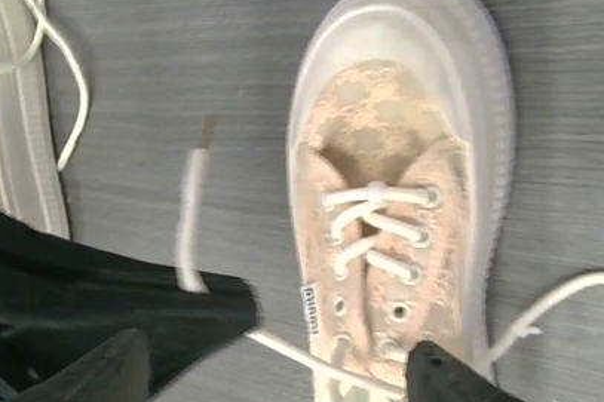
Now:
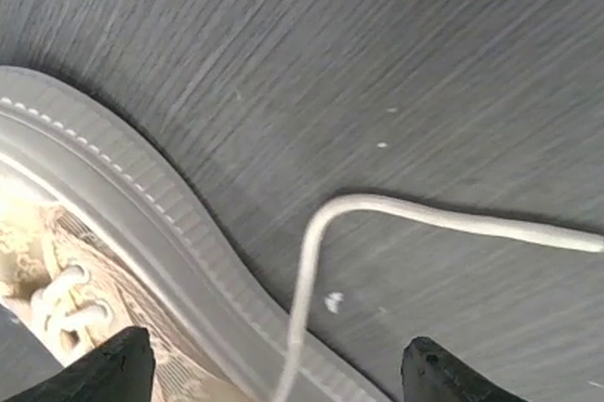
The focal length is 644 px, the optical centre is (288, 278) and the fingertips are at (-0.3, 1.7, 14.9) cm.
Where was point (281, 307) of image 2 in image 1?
[486, 304]
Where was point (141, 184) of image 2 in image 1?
[501, 168]
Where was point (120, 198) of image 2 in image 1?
[489, 169]
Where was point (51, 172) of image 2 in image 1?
[473, 119]
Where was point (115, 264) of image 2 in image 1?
[462, 215]
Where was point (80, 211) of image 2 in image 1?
[471, 162]
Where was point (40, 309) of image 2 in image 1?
[366, 195]
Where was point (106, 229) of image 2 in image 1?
[475, 186]
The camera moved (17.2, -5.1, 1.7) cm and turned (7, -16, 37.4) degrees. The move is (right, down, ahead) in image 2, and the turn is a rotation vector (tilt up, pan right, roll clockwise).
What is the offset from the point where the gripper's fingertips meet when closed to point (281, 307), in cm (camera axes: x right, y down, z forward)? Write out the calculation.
Match in image 1: (486, 304)
Lens distortion: small
Corrected for the turn = (486, 304) rotated by (-7, 16, -37.4) degrees = (691, 181)
Shift in x = 691 - 281 = 410 px
Pixels from centre = 691 - 288 = 403 px
Depth = (focal length · move right - pixels from centre · move ahead) / shift = (644 · 17.2 - 403 · 1.7) / 410 = (11076.8 - 685.1) / 410 = 10391.7 / 410 = 25.3 cm
Right of the camera = (x - centre x) · depth / focal length = (281 - 288) · 25.3 / 644 = -0.3 cm
Down from the camera = (y - centre y) · depth / focal length = (307 - 278) · 25.3 / 644 = 1.1 cm
Offset = (right, down, depth) - fingertips = (-0.3, 1.1, 25.3) - (-0.3, 1.7, 14.9) = (0.0, -0.6, 10.4) cm
Between the fingers? no
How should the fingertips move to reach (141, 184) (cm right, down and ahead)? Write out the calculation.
Match in image 1: (501, 168)
Lens distortion: small
Corrected for the turn = (501, 168) rotated by (-7, 16, -37.4) degrees = (601, 58)
Shift in x = 601 - 141 = 460 px
Pixels from centre = 601 - 288 = 313 px
Depth = (focal length · move right - pixels from centre · move ahead) / shift = (644 · 17.2 - 313 · 1.7) / 460 = (11076.8 - 532.1) / 460 = 10544.7 / 460 = 22.9 cm
Right of the camera = (x - centre x) · depth / focal length = (141 - 288) · 22.9 / 644 = -5.2 cm
Down from the camera = (y - centre y) · depth / focal length = (184 - 278) · 22.9 / 644 = -3.3 cm
Offset = (right, down, depth) - fingertips = (-5.2, -3.3, 22.9) - (-0.3, 1.7, 14.9) = (-4.9, -5.0, 8.0) cm
Between the fingers? no
